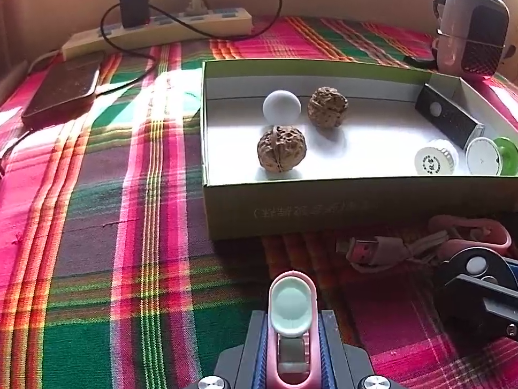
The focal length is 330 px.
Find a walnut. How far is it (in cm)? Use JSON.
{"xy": [283, 144], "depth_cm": 17.5}
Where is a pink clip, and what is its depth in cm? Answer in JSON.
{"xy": [292, 304], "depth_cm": 11.3}
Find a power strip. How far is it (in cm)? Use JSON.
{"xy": [230, 21], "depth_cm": 35.3}
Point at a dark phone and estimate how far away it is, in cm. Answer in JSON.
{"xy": [63, 96], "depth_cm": 22.6}
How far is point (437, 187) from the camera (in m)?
0.160
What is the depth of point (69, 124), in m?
0.217
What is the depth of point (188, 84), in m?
0.264
